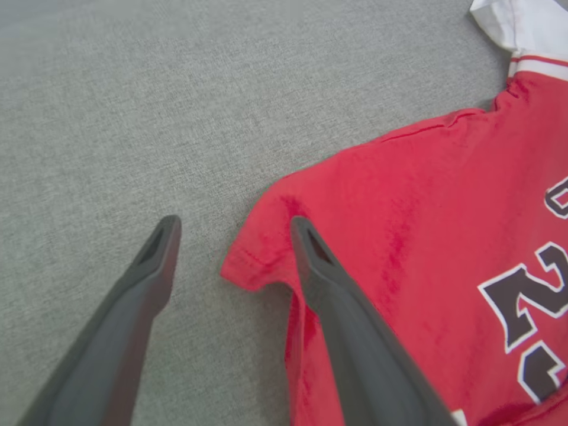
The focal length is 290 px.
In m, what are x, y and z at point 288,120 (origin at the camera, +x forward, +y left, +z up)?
(0.183, -0.003, 0.058)

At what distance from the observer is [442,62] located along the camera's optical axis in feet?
0.738

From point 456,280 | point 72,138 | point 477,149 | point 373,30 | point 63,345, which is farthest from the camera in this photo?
point 373,30

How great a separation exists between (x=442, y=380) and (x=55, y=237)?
21.6 centimetres

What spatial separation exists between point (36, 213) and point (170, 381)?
0.112 m

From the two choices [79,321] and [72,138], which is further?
[72,138]

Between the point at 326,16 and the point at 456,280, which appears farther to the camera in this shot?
the point at 326,16

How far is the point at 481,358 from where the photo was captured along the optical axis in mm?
170

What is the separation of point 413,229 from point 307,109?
97 millimetres

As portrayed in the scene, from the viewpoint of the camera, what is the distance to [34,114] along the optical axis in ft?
0.499

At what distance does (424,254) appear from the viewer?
0.174 meters

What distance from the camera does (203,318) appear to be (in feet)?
0.471

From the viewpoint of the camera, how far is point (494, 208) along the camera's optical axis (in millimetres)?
196

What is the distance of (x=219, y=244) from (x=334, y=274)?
0.286 ft

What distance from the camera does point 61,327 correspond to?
0.418 ft

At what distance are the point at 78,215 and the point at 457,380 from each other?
22.0 centimetres

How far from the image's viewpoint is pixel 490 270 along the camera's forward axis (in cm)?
18.6

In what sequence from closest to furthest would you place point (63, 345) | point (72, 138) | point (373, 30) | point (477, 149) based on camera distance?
point (63, 345)
point (72, 138)
point (477, 149)
point (373, 30)

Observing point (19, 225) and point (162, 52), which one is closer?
point (19, 225)

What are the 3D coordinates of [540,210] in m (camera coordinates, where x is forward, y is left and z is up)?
(0.205, -0.167, 0.002)

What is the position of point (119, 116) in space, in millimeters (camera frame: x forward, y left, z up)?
(162, 99, 59)

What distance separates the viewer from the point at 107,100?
6.45 inches
